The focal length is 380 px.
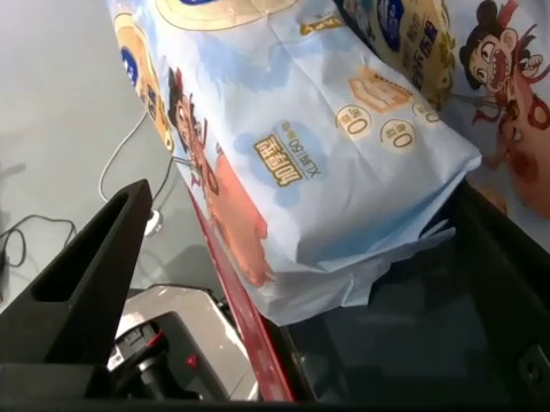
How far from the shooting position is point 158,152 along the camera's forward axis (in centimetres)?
130.0

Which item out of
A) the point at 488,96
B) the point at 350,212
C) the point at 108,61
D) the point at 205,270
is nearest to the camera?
the point at 350,212

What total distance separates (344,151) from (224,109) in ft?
0.135

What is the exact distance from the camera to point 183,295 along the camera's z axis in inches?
35.93

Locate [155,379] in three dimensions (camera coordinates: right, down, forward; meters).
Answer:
(-0.285, 0.413, 0.880)

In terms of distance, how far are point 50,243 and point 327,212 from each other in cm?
144.5

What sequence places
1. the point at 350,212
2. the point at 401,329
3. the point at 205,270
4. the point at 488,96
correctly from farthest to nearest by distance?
1. the point at 205,270
2. the point at 401,329
3. the point at 488,96
4. the point at 350,212

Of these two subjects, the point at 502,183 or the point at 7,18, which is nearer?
the point at 502,183

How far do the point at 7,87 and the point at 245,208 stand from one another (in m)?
1.935

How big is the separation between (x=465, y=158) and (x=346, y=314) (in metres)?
0.115

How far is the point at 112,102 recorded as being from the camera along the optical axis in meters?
1.410

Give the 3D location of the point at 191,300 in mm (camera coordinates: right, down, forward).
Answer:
(-203, 230, 905)

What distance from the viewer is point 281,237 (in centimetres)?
10.3

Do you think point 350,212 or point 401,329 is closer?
point 350,212

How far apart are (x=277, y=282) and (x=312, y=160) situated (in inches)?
1.63

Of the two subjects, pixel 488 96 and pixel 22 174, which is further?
pixel 22 174

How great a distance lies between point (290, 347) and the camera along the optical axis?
20.0cm

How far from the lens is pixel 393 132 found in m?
0.113

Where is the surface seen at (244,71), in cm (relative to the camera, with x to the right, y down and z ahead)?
(-1.0, -4.5, 12.4)

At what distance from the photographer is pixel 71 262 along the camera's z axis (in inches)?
3.39

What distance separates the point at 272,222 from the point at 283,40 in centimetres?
6.5

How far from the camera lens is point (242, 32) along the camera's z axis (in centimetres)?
12.9

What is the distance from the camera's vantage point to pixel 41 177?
4.565ft
